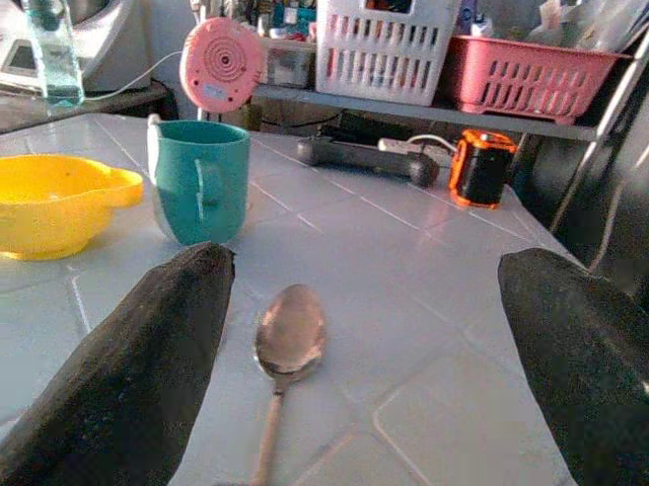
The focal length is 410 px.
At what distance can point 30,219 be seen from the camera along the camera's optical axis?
0.900 ft

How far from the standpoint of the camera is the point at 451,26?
0.67 m

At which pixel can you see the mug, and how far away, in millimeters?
(202,178), 309 millimeters

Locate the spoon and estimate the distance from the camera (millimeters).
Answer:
[287,350], 242 millimeters

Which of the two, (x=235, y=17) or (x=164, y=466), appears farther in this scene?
(x=235, y=17)

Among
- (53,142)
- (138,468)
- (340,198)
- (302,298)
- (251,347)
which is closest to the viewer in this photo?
(138,468)

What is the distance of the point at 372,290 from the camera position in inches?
12.69

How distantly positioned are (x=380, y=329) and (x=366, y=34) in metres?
0.57

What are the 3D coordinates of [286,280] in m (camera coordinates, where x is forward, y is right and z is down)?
(0.320, -0.027, 0.034)

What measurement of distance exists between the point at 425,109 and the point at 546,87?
0.21 m

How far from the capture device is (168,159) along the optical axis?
12.08 inches

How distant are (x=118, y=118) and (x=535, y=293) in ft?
2.78

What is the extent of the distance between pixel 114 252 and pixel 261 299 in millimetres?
135

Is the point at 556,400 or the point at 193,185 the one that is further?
the point at 193,185

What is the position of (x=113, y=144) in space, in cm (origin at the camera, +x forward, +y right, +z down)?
(62.1, -31.6, -14.1)

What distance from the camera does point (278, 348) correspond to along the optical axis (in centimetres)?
24.0

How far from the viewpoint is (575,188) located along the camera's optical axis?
830 mm

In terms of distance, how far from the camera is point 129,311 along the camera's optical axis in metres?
0.07

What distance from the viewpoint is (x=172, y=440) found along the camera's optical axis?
6.9 centimetres
